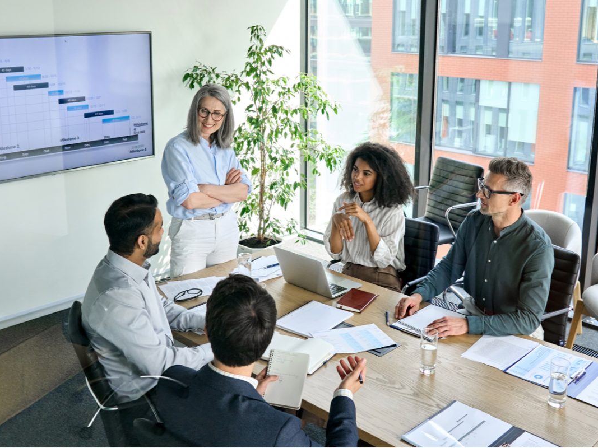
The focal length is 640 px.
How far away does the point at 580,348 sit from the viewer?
4071 mm

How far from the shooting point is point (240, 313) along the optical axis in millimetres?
1784

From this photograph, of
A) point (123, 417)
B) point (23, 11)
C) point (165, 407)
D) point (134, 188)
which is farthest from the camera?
point (134, 188)

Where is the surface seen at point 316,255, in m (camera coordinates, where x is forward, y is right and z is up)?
(5.80, 0.16, -0.29)

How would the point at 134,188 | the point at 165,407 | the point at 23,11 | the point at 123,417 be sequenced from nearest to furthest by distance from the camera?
the point at 165,407
the point at 123,417
the point at 23,11
the point at 134,188

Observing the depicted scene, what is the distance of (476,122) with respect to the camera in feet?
15.9

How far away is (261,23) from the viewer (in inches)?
210

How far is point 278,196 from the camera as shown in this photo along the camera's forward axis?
5158 mm

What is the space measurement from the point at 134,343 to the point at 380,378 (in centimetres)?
88

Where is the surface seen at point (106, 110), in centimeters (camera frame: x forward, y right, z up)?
(419, -126, 75)

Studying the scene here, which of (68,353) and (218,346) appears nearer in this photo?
(218,346)

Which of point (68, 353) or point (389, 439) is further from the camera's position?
point (68, 353)

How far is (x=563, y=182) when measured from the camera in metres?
4.44

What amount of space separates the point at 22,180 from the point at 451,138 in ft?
10.4

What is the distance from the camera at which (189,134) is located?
12.1ft

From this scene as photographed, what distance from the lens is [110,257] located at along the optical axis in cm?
241

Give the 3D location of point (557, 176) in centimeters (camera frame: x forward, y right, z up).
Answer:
(447, 178, 33)

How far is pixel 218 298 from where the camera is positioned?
1.83m

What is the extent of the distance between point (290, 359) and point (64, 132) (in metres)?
2.37

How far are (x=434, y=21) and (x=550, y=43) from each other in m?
0.95

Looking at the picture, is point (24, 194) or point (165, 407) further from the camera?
point (24, 194)

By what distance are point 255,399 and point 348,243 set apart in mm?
1817

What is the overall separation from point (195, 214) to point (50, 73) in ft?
3.92
